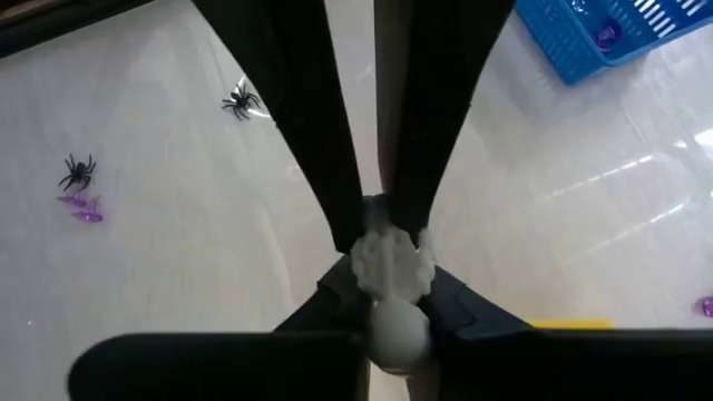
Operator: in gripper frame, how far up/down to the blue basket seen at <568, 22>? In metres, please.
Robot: up 0.084 m
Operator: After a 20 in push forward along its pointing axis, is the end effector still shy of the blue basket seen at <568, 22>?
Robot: no
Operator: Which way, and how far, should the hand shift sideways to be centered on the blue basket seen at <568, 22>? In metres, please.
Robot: right 0.145 m
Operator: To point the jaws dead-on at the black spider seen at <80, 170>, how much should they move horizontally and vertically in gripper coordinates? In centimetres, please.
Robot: left 24.7 cm / down 3.0 cm
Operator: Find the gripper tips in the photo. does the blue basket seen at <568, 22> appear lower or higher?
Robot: higher
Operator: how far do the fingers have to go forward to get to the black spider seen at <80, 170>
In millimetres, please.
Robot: roughly 202 mm
